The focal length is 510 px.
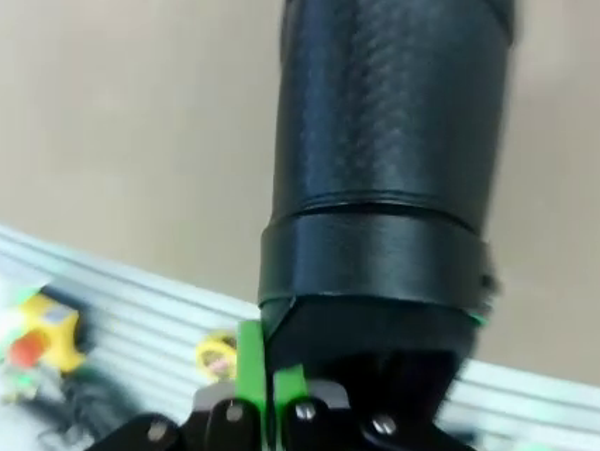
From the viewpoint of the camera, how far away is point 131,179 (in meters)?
0.309

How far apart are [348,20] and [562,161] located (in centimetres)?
14.4

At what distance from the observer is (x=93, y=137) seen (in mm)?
305

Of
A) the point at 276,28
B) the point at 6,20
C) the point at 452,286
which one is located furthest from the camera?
the point at 6,20

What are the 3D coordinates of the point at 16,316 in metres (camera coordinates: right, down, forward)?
(-0.393, 0.131, 0.630)

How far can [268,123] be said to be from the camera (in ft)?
0.860

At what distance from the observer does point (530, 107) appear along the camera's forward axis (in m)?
0.214

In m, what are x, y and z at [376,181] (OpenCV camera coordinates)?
(0.019, -0.011, 0.125)

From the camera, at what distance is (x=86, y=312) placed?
2.006ft

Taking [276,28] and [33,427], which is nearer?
[276,28]

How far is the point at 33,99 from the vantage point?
31.0cm

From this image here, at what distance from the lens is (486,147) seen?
0.456ft

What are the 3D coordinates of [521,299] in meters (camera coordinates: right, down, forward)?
(0.119, 0.040, 0.254)

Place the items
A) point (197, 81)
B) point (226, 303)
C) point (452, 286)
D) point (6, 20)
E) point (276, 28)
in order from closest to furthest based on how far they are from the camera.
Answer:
point (452, 286), point (276, 28), point (197, 81), point (6, 20), point (226, 303)

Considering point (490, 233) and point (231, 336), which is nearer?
point (490, 233)

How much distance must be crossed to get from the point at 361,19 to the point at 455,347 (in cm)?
9.0

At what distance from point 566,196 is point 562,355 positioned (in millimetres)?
96

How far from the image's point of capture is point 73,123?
12.05 inches

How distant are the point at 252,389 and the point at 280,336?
0.017 metres

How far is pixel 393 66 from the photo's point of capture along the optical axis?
0.127 m

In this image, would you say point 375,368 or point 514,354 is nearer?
point 375,368

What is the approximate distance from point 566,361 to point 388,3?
0.230 meters
